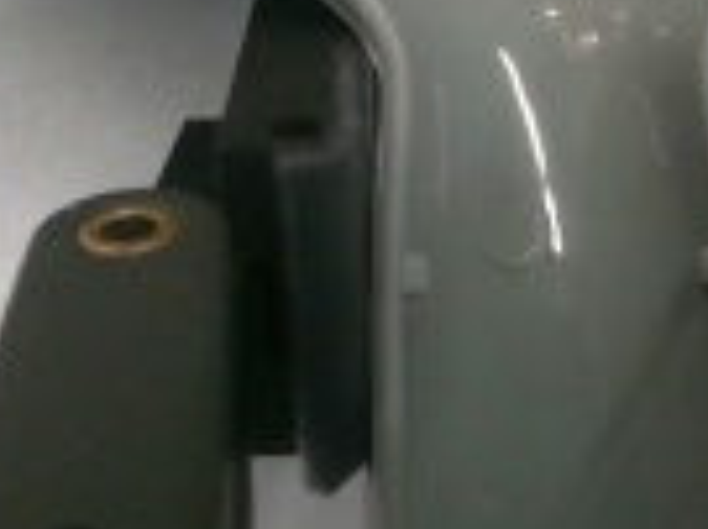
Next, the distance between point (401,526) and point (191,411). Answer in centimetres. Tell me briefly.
Roughly 2.7 centimetres.
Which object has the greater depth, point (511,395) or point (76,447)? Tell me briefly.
Point (511,395).
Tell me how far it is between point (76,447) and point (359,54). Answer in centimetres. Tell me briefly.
approx 4.2 centimetres
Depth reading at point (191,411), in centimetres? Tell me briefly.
The depth is 6.5 centimetres.
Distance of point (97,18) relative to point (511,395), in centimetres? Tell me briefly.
roughly 6.2 centimetres
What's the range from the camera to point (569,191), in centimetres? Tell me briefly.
9.0 centimetres from the camera.
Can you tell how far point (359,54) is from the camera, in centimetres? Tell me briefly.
Estimated at 9.2 centimetres.
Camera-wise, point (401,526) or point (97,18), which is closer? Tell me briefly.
Point (401,526) is in front.
